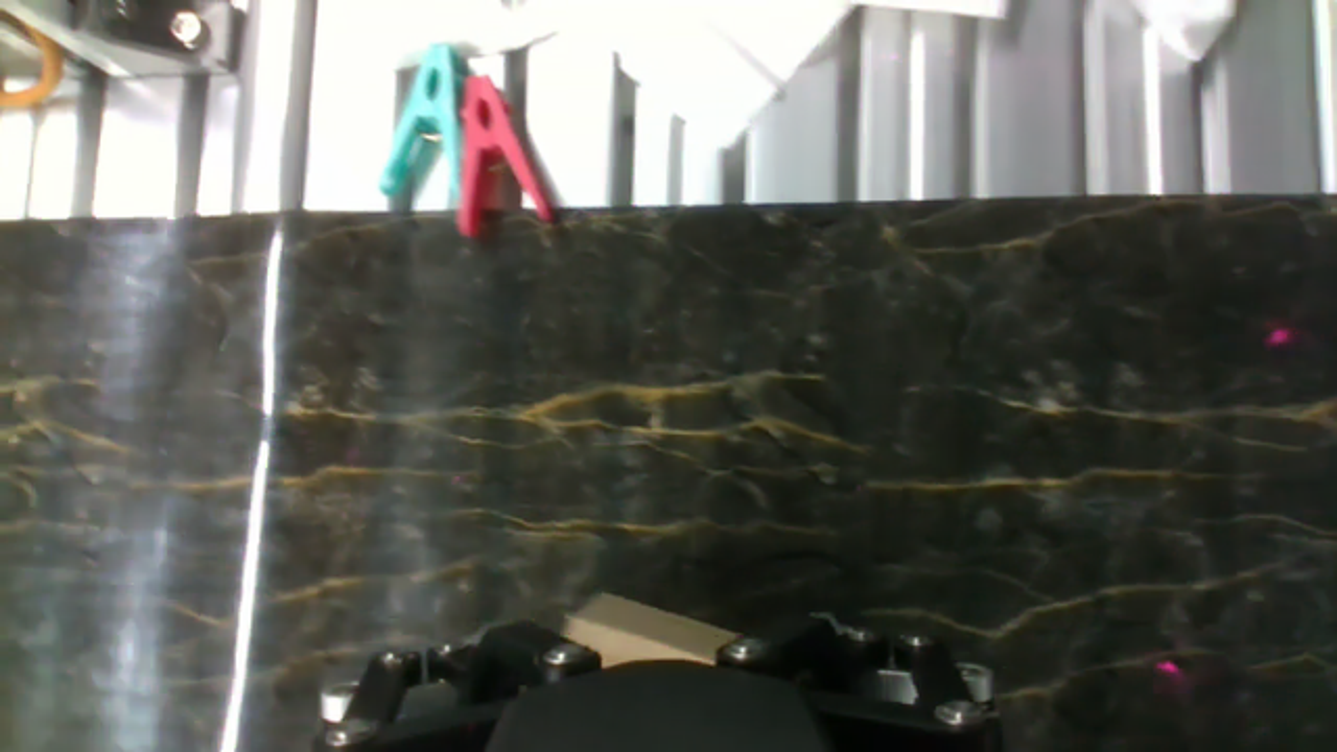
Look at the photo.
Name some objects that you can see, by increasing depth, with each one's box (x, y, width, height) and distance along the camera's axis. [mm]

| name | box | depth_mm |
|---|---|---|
| red clothespin | [458, 77, 98, 161] | 325 |
| orange ring | [0, 13, 65, 96] | 325 |
| teal clothespin | [380, 44, 88, 154] | 333 |

